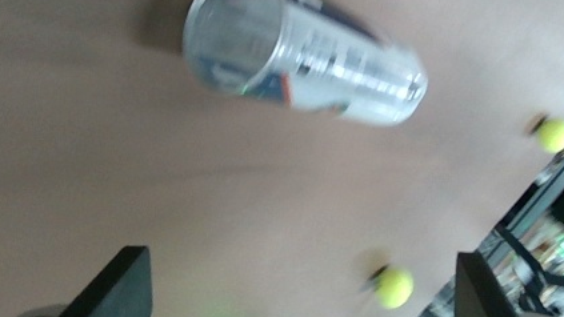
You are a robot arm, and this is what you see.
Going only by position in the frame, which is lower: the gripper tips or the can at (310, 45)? the gripper tips
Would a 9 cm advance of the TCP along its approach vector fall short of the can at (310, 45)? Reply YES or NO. YES
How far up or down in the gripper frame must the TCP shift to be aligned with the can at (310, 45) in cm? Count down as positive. -7.2
